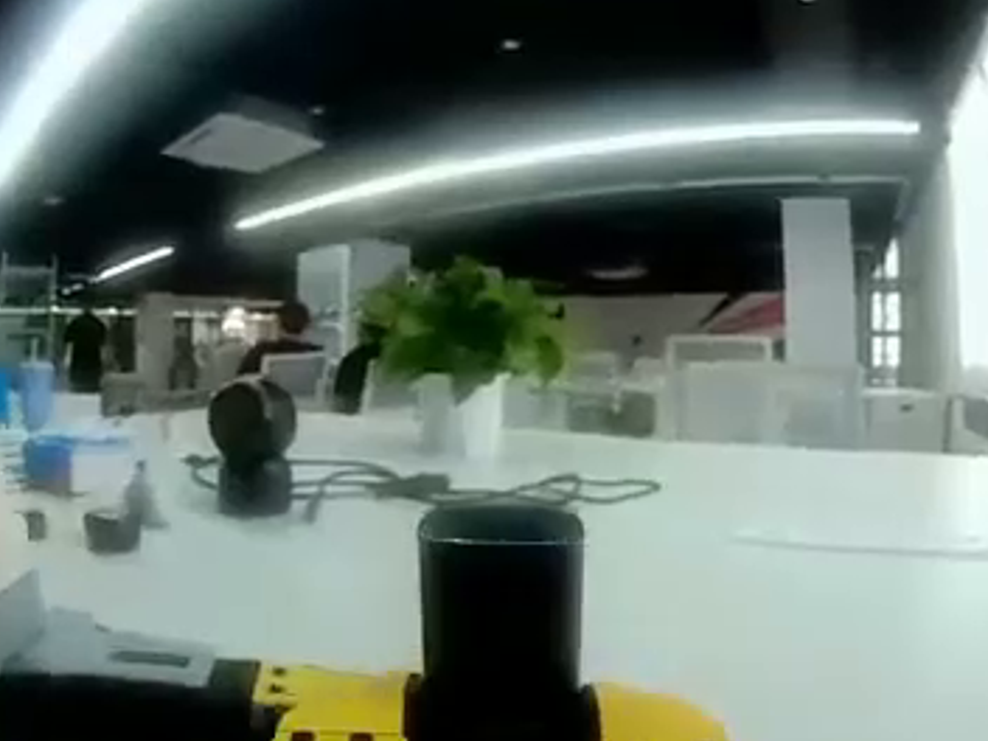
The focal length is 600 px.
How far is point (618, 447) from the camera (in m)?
0.96
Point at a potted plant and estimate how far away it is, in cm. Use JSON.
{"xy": [464, 329], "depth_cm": 85.7}
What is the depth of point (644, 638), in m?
0.31
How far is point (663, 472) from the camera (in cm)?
77.0
